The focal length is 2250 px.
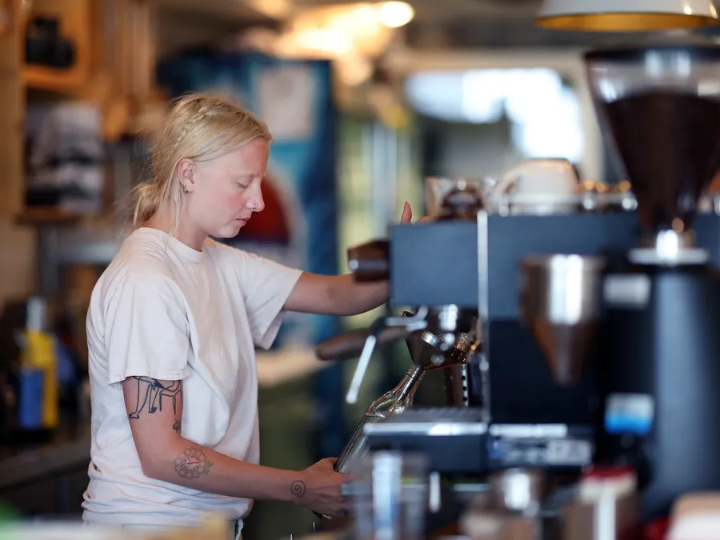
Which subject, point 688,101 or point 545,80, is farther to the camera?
point 545,80

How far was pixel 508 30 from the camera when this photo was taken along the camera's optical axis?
16420mm

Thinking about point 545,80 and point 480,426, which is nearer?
point 480,426

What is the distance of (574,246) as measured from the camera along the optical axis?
326 cm

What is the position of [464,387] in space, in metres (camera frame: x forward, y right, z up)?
(4.05, 0.19, -0.21)

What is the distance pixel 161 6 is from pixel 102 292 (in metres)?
7.54

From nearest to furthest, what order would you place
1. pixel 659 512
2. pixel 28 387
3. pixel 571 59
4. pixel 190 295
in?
pixel 659 512, pixel 190 295, pixel 28 387, pixel 571 59

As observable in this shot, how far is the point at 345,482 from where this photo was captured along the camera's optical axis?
3795mm

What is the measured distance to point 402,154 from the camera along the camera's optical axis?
1546 centimetres

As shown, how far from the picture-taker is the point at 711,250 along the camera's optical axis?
327 cm

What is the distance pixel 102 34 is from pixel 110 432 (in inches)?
178

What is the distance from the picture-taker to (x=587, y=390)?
3.20 metres

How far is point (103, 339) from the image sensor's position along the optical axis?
163 inches

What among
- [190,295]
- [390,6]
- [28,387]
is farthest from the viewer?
[390,6]

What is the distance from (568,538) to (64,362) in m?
4.72

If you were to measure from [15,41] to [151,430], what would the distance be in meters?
3.34

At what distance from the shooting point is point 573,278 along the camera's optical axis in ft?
9.48

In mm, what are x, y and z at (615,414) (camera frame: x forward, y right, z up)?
(2982, 338, -191)

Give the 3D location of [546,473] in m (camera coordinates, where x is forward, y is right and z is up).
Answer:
(3.13, 0.26, -0.28)

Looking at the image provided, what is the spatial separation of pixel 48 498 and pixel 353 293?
5.14 feet

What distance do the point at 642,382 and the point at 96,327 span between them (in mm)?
1501

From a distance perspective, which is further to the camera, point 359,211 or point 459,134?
point 459,134

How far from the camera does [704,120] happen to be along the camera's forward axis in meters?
2.98
